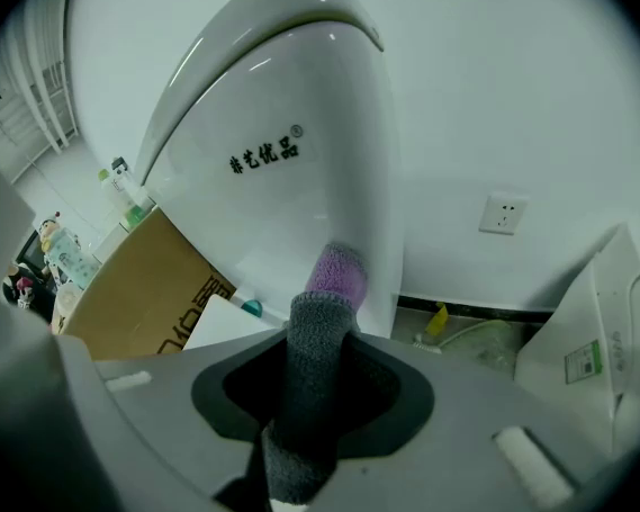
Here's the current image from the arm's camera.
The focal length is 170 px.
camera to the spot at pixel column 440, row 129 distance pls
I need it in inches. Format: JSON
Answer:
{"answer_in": 7.6}
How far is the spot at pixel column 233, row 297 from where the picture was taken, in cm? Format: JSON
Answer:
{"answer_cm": 39.4}
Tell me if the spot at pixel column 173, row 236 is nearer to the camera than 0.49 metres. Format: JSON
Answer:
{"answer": true}
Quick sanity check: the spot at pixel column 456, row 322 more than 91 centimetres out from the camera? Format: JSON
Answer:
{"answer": false}
